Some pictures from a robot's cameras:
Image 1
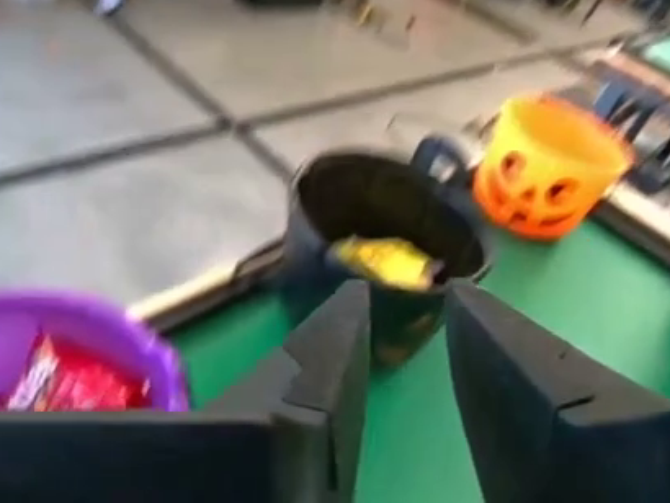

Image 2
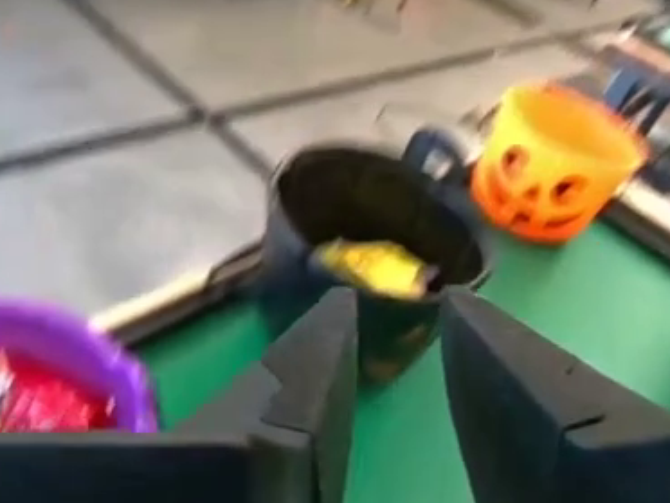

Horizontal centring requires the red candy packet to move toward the right.
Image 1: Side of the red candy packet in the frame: left.
